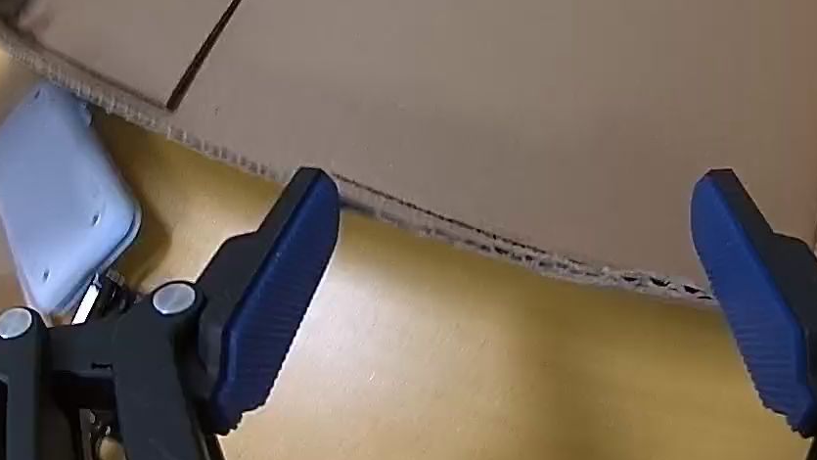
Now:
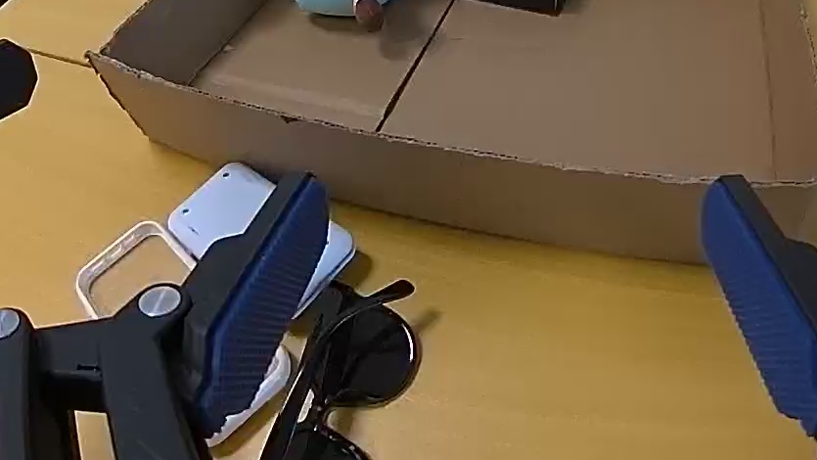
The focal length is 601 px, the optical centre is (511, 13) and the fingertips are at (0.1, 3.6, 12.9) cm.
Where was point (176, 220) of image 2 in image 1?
out of view
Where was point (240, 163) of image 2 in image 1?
[52, 83]
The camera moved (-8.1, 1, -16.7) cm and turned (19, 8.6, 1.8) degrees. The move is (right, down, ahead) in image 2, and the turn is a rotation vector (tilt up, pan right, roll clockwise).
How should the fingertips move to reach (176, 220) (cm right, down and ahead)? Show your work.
In image 1: out of view, so can't triangulate
Estimated depth ≈ 28.9 cm
Right of the camera ≈ -19.1 cm
Down from the camera ≈ 11.8 cm
Offset = (right, down, depth) − fingertips = (-19.1, 11.8, 28.9) − (0.1, 3.6, 12.9) = (-19.2, 8.2, 16.0) cm
Between the fingers? no
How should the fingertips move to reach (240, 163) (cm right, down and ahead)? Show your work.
In image 1: (52, 83)
Lens distortion: too large to triangulate
Estimated depth ≈ 33.2 cm
Right of the camera ≈ -16.6 cm
Down from the camera ≈ 9.2 cm
Offset = (right, down, depth) − fingertips = (-16.6, 9.2, 33.2) − (0.1, 3.6, 12.9) = (-16.7, 5.6, 20.3) cm
Between the fingers? no
